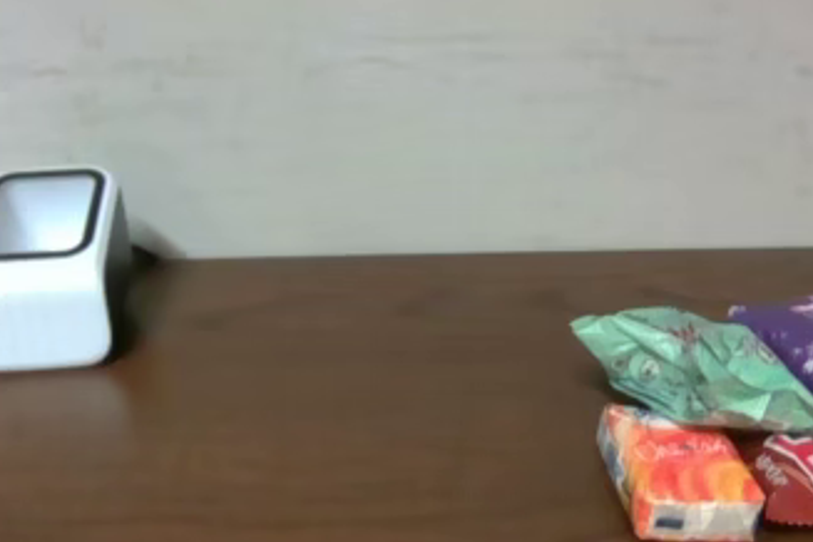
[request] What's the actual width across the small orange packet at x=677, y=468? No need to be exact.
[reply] 59 millimetres
